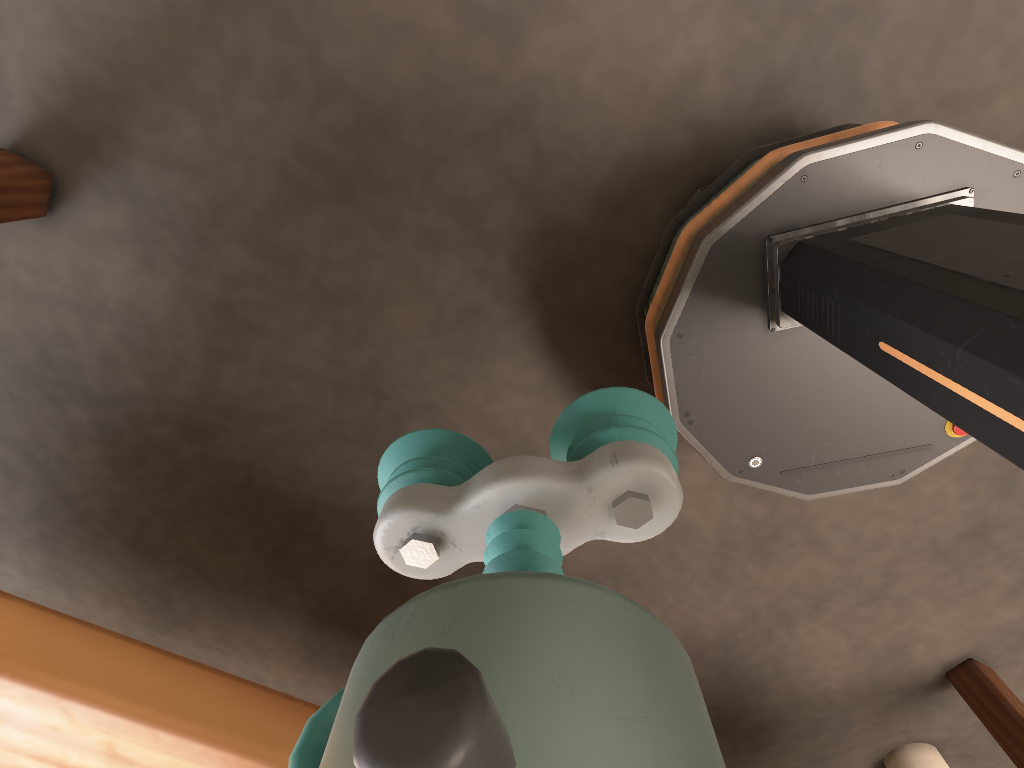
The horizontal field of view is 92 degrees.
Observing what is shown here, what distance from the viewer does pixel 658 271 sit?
0.829 meters

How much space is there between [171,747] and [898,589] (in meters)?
1.543

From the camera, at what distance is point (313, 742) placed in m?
0.075

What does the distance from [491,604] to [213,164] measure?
104.8 cm

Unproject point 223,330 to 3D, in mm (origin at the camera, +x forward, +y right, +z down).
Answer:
(1006, -585, -109)

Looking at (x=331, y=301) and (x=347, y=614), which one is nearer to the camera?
(x=331, y=301)

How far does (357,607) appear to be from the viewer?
52.96 inches

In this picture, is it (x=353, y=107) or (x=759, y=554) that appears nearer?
(x=353, y=107)

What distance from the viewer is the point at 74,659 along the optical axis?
0.341 meters

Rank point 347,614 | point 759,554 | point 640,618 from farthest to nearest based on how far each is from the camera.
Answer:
point 347,614
point 759,554
point 640,618

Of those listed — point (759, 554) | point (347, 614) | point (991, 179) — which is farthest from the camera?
point (347, 614)

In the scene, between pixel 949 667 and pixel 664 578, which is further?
pixel 949 667

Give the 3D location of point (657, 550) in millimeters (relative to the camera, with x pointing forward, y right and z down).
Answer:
(1225, 359, 411)

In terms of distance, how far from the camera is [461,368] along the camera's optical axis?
3.368ft

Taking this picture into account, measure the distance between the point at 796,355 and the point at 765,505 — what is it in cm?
56.9

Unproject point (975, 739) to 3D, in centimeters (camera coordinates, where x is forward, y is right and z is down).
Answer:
(151.4, 141.5, 108.5)

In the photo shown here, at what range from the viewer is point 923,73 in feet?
2.561

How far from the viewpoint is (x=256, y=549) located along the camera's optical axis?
126.4 centimetres

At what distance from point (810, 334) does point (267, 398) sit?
40.41 inches

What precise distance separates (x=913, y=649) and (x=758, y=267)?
4.423 feet

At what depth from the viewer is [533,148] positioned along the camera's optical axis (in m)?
0.844

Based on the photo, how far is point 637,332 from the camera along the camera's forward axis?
3.218ft

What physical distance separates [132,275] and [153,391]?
0.255 m
